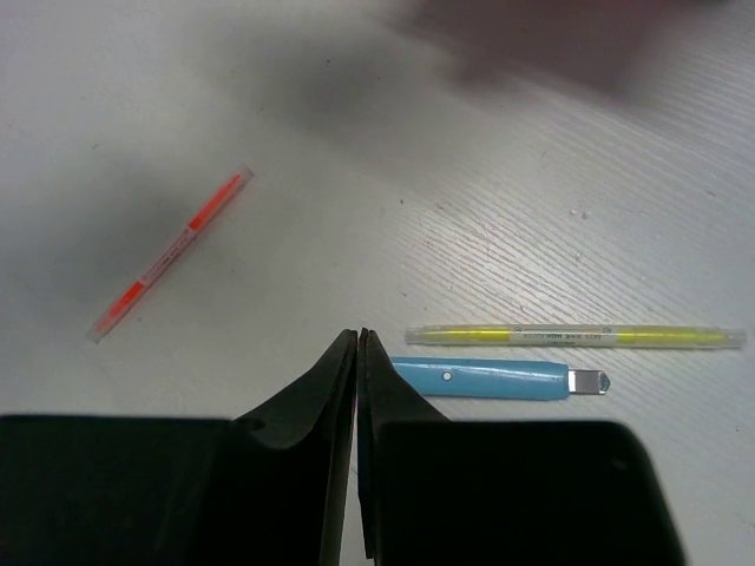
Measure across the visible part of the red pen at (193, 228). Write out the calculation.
True size: about 15.4 cm
Edges: (92, 339), (248, 168)
Size in the image = sqrt((248 - 92)^2 + (339 - 168)^2) = 231 px
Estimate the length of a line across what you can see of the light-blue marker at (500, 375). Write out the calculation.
True size: about 1.8 cm
Edges: (499, 397), (501, 360)
Size in the image = sqrt((501 - 499)^2 + (397 - 360)^2) = 37 px
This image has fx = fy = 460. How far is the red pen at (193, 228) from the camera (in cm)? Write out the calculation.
Distance from the camera = focal length * true size / size in the image = 460 * 15.4 / 231 = 30.7 cm
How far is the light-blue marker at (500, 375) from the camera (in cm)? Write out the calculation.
Distance from the camera = focal length * true size / size in the image = 460 * 1.8 / 37 = 22.4 cm
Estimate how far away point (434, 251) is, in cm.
25.2
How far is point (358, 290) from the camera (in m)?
0.259
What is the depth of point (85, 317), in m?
0.309
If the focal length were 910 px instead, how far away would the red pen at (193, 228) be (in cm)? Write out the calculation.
Distance from the camera = focal length * true size / size in the image = 910 * 15.4 / 231 = 60.7 cm
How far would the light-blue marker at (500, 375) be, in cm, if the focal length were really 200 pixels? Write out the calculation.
Distance from the camera = focal length * true size / size in the image = 200 * 1.8 / 37 = 9.7 cm
